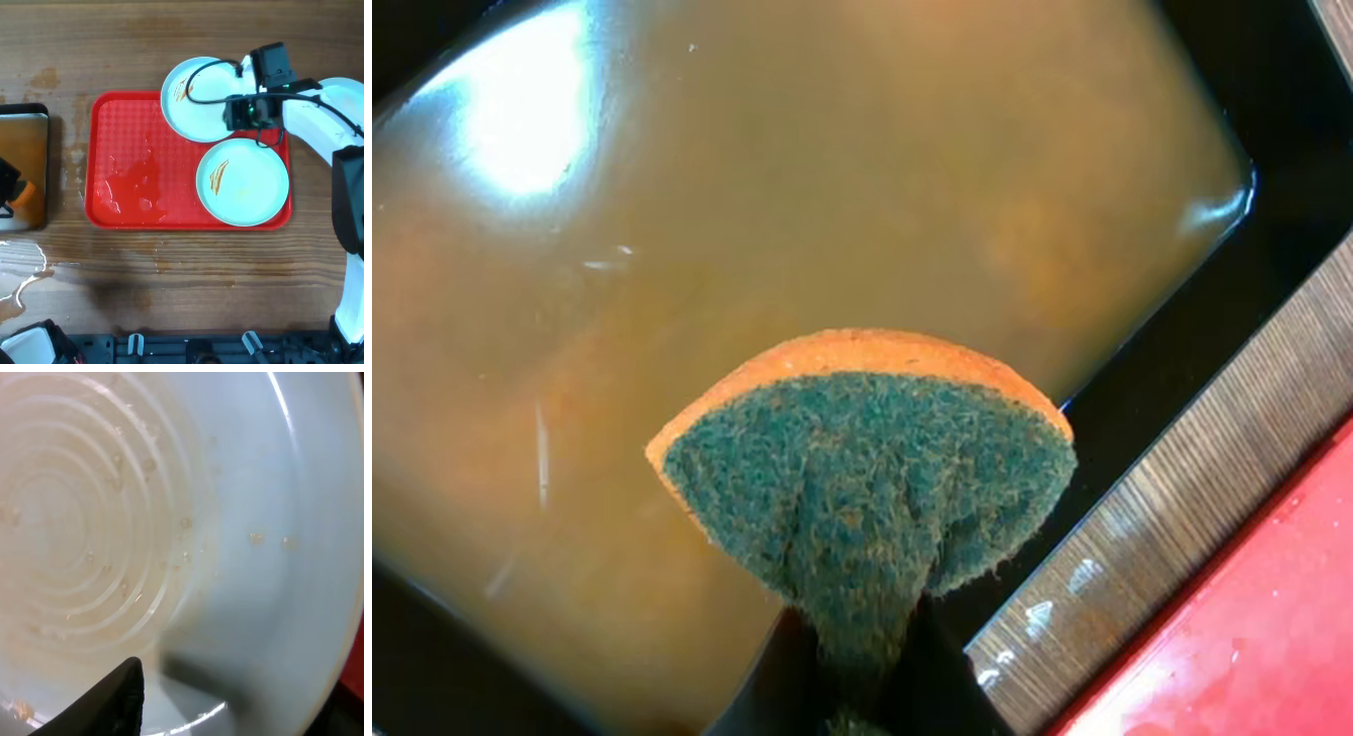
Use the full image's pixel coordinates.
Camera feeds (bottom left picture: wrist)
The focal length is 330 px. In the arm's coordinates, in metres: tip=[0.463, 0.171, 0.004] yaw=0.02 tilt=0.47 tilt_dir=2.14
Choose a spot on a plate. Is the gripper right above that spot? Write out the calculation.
Plate: at (154, 524)
Going straight down, the gripper lands at: (223, 669)
Error right in the picture ~ -0.023 m
Error up in the picture ~ 0.043 m
Picture right, in the arm's axes = (cos(yaw), sin(yaw)) = (cos(0.02), sin(0.02)) = (1.000, 0.020)
Picture up, in the arm's axes = (-sin(yaw), cos(yaw)) = (-0.020, 1.000)
Move = error right * picture right + error up * picture up = -0.023 * (1.000, 0.020) + 0.043 * (-0.020, 1.000) = (-0.024, 0.043) m
Goal = tip + move = (0.463, 0.171) + (-0.024, 0.043) = (0.439, 0.214) m
Length of the move = sqrt((-0.024)**2 + 0.043**2) = 0.049 m
Lined up (within 0.02 m)? 0.049 >= 0.02, so no
